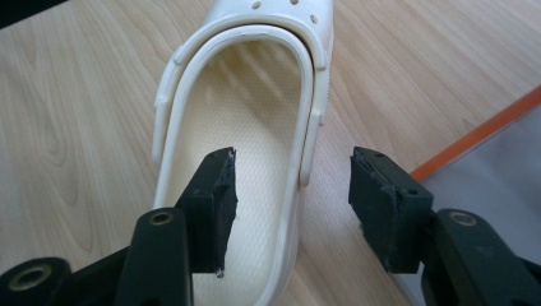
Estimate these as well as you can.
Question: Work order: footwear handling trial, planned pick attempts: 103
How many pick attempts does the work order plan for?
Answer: 103 pick attempts

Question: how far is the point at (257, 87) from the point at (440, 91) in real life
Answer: My estimate is 14.8 centimetres.

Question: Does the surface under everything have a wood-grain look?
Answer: Yes, it has a light wood-grain pattern.

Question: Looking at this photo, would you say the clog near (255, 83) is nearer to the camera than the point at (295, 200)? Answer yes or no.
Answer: no

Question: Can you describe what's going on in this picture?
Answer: A cream-coloured clog with small holes in its upper sits on a light wood-grain surface. Two black gripper fingers reach in from the bottom, with one over the shoe and the other to its right. At the right edge there is a pale, greyish area with an orange border.

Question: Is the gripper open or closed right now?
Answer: Open, with its fingers apart

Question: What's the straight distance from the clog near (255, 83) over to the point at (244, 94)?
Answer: Roughly 1.2 centimetres in a straight line.

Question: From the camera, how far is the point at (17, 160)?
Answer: The depth is 22.7 centimetres.

